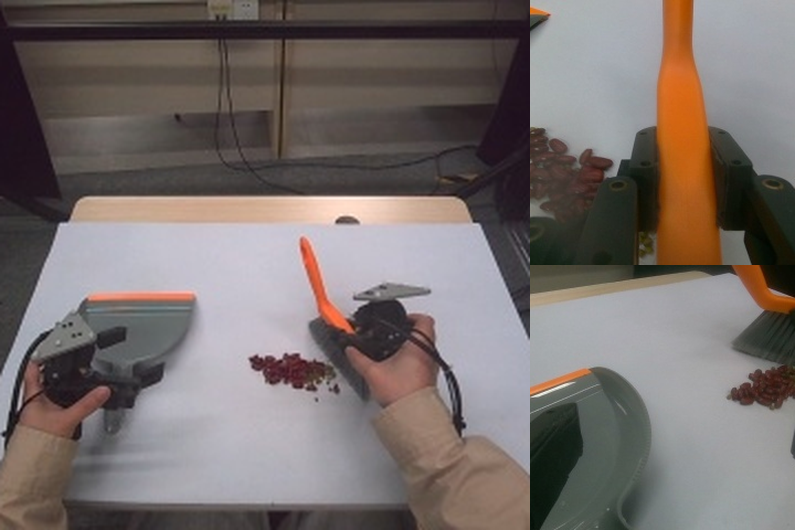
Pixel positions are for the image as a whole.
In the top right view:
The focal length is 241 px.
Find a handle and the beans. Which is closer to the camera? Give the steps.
Handle: pixel (679, 83), depth ~ 9.7 cm
Beans: pixel (557, 170), depth ~ 17.0 cm
Comparison: 9.7 < 17.0
Closer to the camera: handle
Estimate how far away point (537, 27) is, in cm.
25.9
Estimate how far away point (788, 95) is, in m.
0.187
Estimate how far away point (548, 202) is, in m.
0.159
